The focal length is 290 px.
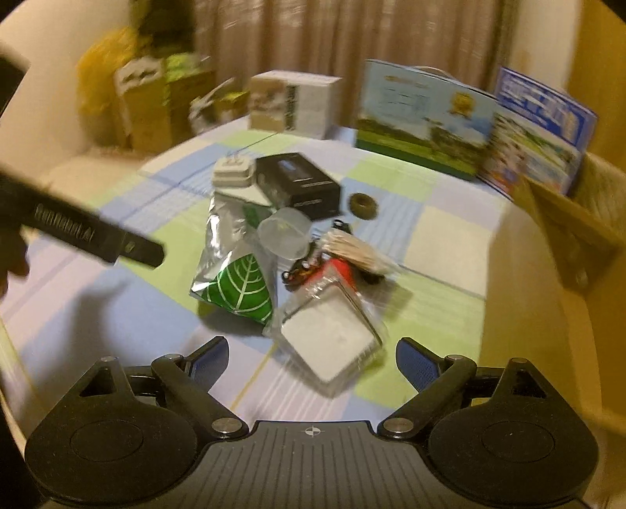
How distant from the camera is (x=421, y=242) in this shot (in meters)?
0.37

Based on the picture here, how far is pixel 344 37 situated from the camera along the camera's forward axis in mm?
1101

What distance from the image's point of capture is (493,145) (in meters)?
0.51

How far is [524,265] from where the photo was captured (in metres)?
0.21

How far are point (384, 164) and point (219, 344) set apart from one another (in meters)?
0.53

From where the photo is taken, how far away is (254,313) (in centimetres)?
24.0

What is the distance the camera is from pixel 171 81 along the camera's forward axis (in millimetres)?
906

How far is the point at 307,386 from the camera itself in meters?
0.21

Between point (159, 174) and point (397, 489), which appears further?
point (159, 174)

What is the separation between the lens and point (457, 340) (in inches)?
10.22

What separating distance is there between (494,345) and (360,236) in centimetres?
20.7

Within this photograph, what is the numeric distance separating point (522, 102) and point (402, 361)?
0.61 metres

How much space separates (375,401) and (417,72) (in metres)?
0.56

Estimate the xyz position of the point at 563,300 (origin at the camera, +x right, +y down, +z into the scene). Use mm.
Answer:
(149, 17, 126)

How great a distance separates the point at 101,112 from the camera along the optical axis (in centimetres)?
105.3

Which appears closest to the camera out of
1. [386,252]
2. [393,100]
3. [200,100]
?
[386,252]

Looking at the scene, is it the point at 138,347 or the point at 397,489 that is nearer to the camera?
the point at 397,489

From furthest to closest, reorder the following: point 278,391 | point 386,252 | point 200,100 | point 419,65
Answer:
point 419,65
point 200,100
point 386,252
point 278,391

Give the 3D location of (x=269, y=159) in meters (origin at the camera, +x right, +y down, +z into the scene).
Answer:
(-0.064, -0.163, 0.405)

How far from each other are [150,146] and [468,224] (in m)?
1.28

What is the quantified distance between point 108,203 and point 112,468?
462 mm

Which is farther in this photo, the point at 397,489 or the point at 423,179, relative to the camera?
the point at 423,179

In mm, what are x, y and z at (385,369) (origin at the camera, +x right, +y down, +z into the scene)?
(61, 82, 231)
